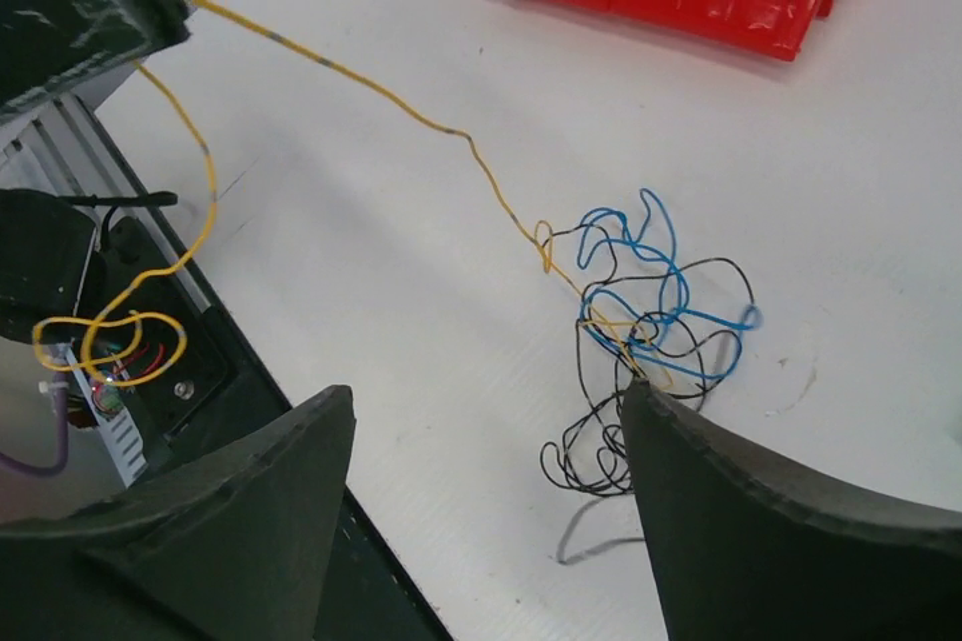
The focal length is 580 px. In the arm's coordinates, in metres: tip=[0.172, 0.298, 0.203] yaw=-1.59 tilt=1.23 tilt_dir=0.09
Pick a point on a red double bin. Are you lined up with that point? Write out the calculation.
Red double bin: pixel (760, 26)
Going straight down, the gripper lands at: (598, 463)
Gap right in the picture ≈ 0.114 m
Gap up in the picture ≈ 0.237 m
Picture right, in the arm's axes = (cos(yaw), sin(yaw)) = (cos(-1.59), sin(-1.59)) = (-0.019, -1.000)
Picture up, in the arm's axes = (-sin(yaw), cos(yaw)) = (1.000, -0.019)
Move = gap right * picture right + gap up * picture up = 0.114 * (-0.019, -1.000) + 0.237 * (1.000, -0.019) = (0.235, -0.119) m
Goal = tip + move = (0.172, 0.298) + (0.235, -0.119) = (0.407, 0.179) m
Length of the move = sqrt(0.235^2 + (-0.119)^2) = 0.263 m
Lined up (within 0.02 m)? 0.263 >= 0.02, so no
